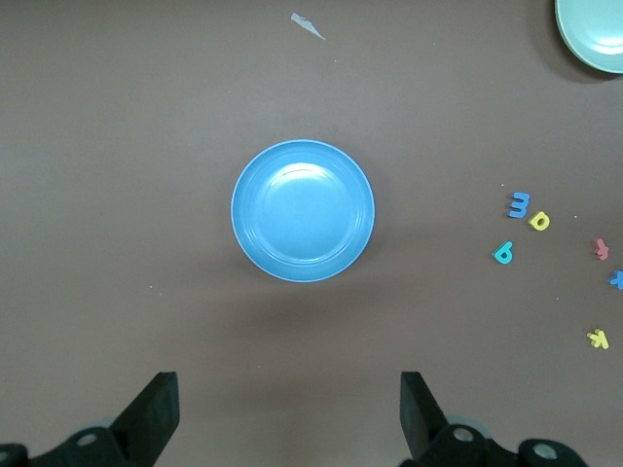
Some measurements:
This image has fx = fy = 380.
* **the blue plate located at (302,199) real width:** 19.8 cm
